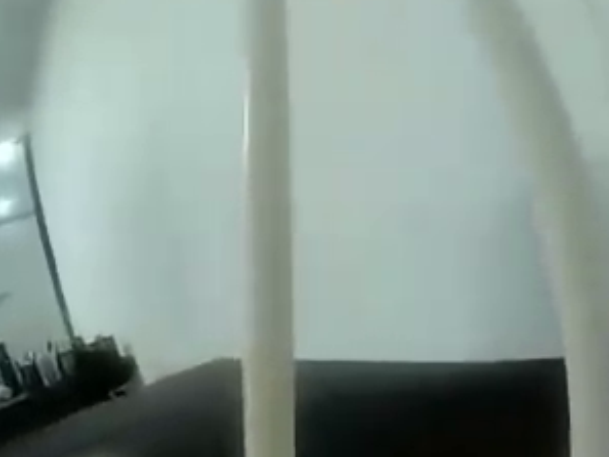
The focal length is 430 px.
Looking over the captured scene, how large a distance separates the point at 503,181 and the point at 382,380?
0.241 metres

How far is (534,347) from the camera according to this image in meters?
0.367

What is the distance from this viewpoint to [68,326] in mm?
2416

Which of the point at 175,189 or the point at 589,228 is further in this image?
the point at 175,189

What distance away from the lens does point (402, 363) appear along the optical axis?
47.7 cm

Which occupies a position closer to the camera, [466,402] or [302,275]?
[466,402]

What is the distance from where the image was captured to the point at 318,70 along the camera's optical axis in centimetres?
53.7

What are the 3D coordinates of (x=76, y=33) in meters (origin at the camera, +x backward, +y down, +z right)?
(-1.281, -0.747, -0.762)

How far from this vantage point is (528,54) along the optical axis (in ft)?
0.331

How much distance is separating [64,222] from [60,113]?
1.857 feet

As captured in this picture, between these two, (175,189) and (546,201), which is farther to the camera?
(175,189)

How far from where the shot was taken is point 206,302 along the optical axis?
86.9cm

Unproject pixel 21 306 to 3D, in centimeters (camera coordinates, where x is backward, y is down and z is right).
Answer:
(-233.4, 40.7, -181.9)

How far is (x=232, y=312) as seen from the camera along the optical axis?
790mm

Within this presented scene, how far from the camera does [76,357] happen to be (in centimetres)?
132.5

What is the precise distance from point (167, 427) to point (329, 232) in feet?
1.060

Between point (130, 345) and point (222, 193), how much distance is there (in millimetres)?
898

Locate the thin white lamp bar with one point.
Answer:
(265, 210)
